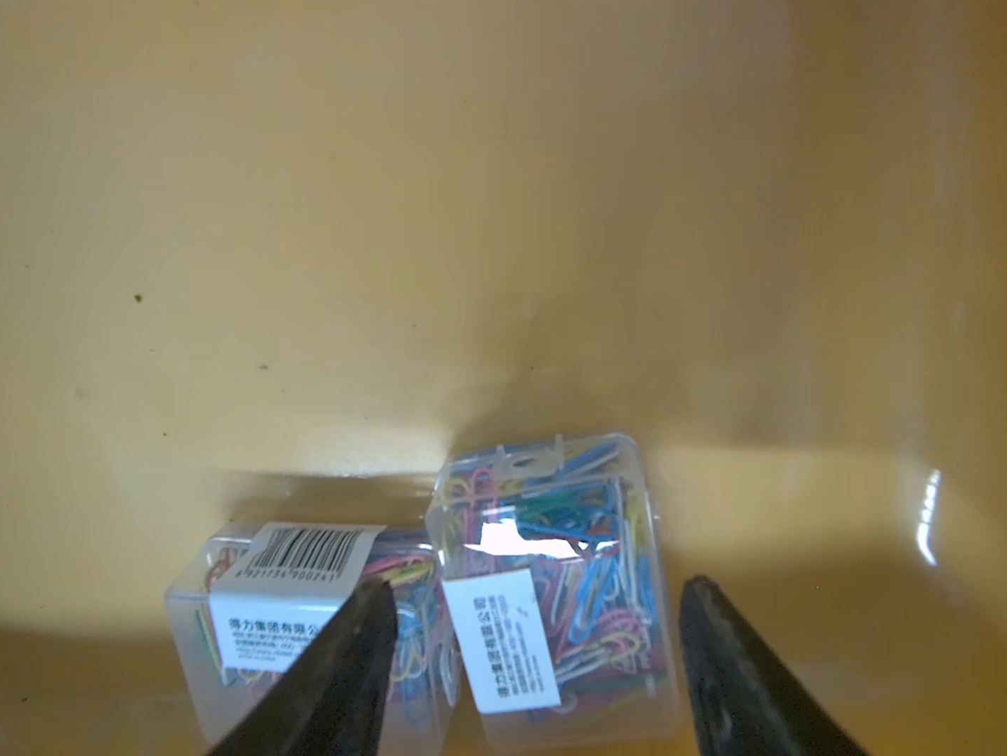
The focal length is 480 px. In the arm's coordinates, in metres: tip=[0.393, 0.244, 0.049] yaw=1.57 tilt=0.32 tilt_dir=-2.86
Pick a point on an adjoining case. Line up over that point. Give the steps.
Adjoining case: at (268, 614)
Where the gripper would land: (545, 560)
Offset right in the image ≈ -0.066 m
Offset up in the image ≈ -0.015 m
Image right, in the arm's axes = (cos(yaw), sin(yaw)) = (cos(1.57), sin(1.57)) = (0.001, 1.000)
Image up, in the arm's axes = (-sin(yaw), cos(yaw)) = (-1.000, 0.001)
Move = offset right * image right + offset up * image up = -0.066 * (0.001, 1.000) + (-0.015) * (-1.000, 0.001) = (0.015, -0.066) m
New position = tip + move = (0.393, 0.244) + (0.015, -0.066) = (0.408, 0.178) m
Length of the move = sqrt(0.015^2 + (-0.066)^2) = 0.068 m
Lined up already (within 0.02 m)? 0.068 >= 0.02, so no
